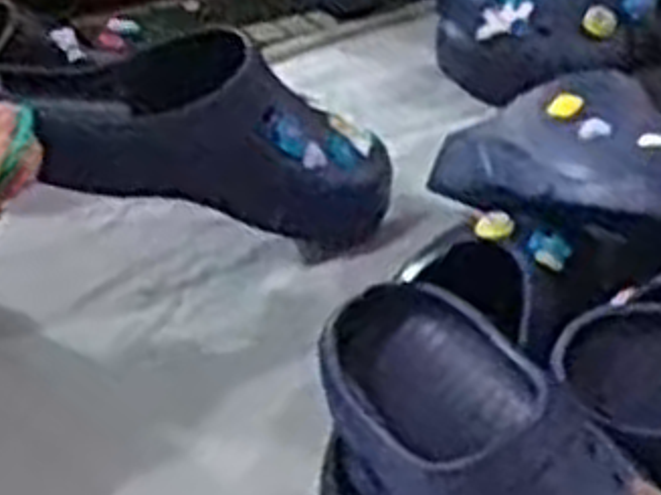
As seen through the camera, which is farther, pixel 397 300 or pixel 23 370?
pixel 23 370

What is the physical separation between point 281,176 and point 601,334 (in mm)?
291

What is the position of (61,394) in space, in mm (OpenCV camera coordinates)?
(-161, 88, 935)

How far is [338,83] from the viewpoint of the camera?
50.58 inches

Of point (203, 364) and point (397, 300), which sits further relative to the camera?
point (203, 364)

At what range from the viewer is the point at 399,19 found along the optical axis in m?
1.380

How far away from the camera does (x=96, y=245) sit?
3.483ft

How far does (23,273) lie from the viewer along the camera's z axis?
1.016 m

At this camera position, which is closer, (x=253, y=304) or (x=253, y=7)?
(x=253, y=304)

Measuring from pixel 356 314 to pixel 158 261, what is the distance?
305 mm

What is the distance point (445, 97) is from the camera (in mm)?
1268

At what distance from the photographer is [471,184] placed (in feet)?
3.288

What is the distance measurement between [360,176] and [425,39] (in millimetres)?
317

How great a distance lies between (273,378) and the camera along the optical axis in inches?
36.90

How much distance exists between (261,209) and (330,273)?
78 mm

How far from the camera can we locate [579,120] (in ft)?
3.110

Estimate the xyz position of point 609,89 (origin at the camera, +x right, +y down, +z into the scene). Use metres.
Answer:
(0.177, -0.100, 0.984)

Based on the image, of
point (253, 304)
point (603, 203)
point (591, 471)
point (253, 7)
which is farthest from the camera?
point (253, 7)

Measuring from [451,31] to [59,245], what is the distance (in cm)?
41.8

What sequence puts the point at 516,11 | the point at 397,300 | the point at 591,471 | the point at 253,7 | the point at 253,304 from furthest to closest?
the point at 253,7, the point at 516,11, the point at 253,304, the point at 397,300, the point at 591,471

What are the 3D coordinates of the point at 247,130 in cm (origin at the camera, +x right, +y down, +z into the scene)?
(-5.1, -7.3, 97.6)

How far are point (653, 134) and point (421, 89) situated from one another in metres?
0.402

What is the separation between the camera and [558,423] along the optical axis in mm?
695
